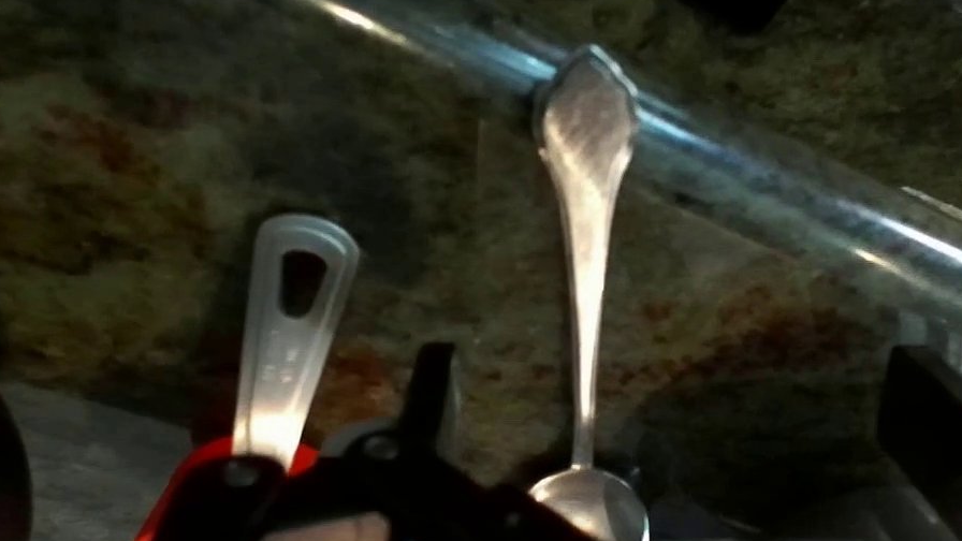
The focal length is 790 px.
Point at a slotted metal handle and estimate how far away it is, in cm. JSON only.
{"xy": [283, 364], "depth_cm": 16.3}
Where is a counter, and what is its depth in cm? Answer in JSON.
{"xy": [103, 192], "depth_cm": 15.6}
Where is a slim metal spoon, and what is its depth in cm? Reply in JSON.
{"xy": [586, 289], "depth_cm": 16.5}
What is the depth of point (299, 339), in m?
0.162
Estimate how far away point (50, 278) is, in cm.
17.2
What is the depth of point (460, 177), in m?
0.152
